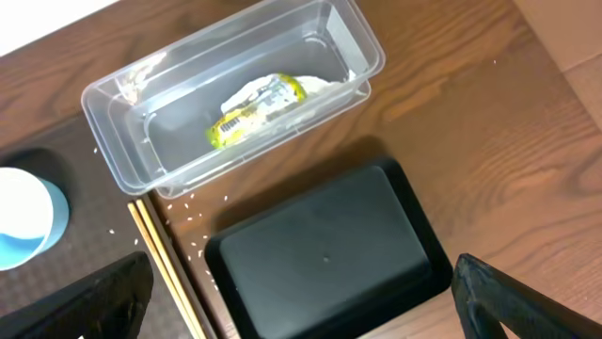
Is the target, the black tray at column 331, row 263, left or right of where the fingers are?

Right

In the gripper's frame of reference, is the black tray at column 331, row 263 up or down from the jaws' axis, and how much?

21 centimetres down

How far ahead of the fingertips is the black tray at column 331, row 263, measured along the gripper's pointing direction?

Approximately 25 centimetres

